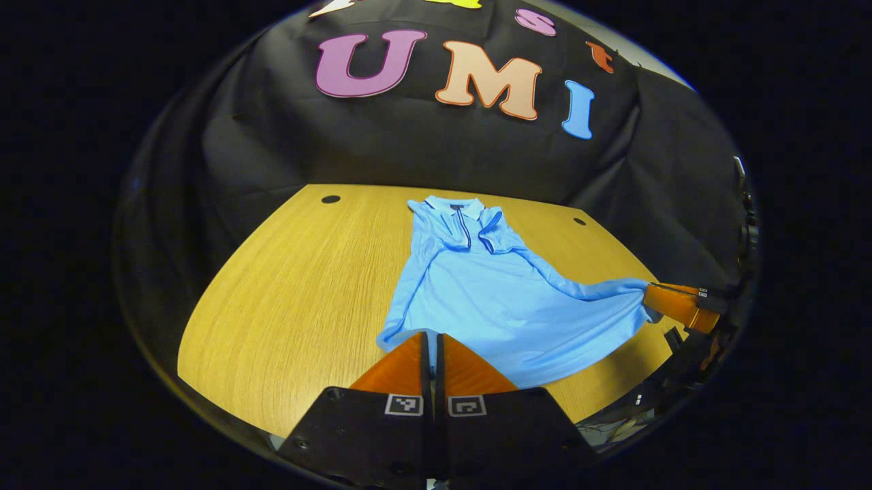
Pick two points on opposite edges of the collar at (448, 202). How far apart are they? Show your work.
True size ≈ 15.1 cm
Edges: (428, 197), (482, 210)
Size in pixels = √((482 − 428)² + (210 − 197)²) = 56 px
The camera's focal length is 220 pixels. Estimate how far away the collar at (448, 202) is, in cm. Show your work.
Depth = focal length × true size / size in pixels = 220 × 15.1 / 56 = 59.3 cm
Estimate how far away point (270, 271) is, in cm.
28.6
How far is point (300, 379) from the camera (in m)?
0.16
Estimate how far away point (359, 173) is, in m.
0.61
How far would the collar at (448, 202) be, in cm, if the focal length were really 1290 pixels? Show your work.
Depth = focal length × true size / size in pixels = 1290 × 15.1 / 56 = 347.8 cm
